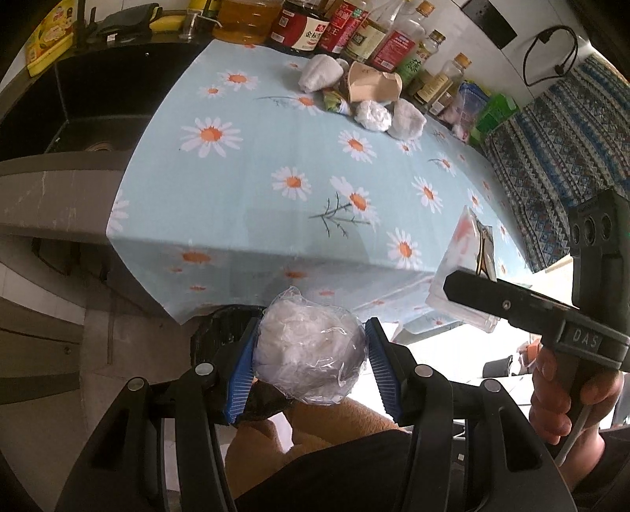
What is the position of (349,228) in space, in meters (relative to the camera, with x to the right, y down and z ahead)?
(0.034, -0.035, 0.241)

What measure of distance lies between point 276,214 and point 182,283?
0.164 meters

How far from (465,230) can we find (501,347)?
2497 mm

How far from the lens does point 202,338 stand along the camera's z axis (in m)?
0.429

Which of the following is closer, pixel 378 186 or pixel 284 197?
pixel 284 197

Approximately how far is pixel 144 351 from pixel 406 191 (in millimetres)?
1035

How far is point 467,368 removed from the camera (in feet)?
4.812

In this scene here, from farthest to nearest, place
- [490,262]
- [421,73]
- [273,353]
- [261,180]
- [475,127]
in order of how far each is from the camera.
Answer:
[475,127]
[421,73]
[261,180]
[490,262]
[273,353]

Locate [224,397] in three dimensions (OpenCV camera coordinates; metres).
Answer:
(-0.030, 0.043, 0.066)

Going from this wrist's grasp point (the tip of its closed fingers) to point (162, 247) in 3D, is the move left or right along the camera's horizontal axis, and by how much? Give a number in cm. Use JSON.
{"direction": "left", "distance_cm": 12.5}

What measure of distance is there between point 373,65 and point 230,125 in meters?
0.416

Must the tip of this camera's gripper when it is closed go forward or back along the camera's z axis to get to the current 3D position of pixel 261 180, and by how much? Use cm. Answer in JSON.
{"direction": "forward", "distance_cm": 8.7}

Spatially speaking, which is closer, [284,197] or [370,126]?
[284,197]

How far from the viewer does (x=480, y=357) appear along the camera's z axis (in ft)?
5.155

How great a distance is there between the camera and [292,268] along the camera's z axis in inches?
9.31

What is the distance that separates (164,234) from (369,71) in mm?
329

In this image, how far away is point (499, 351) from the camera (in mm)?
1723

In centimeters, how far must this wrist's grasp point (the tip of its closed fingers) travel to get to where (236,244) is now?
9.9

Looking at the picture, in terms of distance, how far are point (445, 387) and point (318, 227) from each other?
0.182 meters

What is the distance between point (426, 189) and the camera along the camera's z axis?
0.337 metres

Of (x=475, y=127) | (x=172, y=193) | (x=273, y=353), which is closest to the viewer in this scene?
(x=273, y=353)

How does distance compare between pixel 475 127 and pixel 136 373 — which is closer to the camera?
pixel 475 127

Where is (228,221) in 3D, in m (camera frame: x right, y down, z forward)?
(-0.072, -0.034, 0.190)

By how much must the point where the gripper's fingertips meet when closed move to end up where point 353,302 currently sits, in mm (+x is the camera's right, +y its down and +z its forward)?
(65, 33, 284)

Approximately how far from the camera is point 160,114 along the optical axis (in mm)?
190

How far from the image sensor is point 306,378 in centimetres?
9.1

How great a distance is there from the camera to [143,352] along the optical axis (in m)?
0.749
